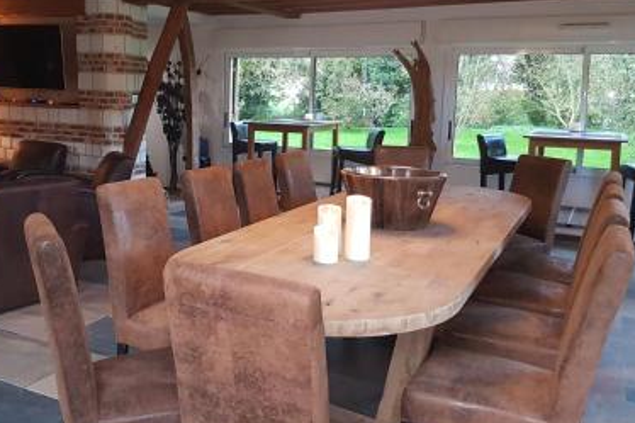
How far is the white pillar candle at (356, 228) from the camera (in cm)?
217.4
